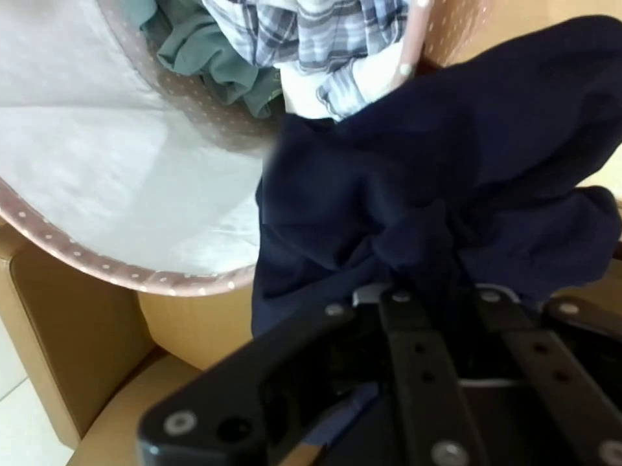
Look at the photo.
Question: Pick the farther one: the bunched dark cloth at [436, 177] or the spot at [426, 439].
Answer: The bunched dark cloth at [436, 177].

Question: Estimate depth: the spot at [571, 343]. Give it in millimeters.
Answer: Approx. 113 millimeters.

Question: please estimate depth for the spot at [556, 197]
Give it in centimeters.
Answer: Approx. 15.4 centimeters.

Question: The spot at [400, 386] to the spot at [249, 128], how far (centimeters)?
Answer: Approx. 46.5 centimeters.

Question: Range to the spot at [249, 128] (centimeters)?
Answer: Approx. 52.2 centimeters.

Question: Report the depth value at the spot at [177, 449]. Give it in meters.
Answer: Approx. 0.080 meters.

